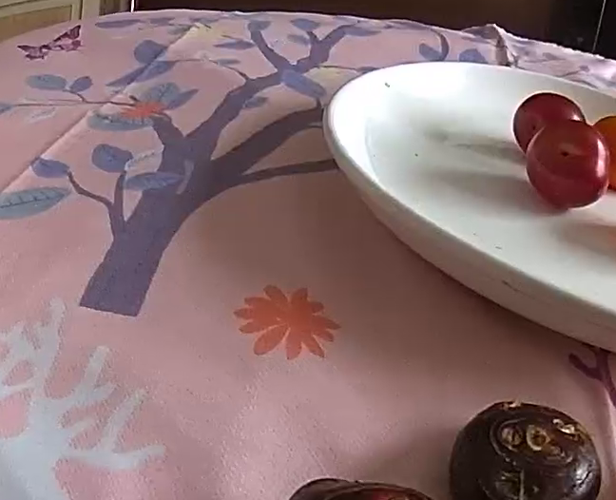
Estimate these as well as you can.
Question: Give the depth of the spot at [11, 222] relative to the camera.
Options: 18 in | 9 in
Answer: 9 in

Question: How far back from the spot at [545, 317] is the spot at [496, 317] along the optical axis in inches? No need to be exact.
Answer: 1 in

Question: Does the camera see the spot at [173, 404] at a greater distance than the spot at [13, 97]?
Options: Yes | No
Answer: No

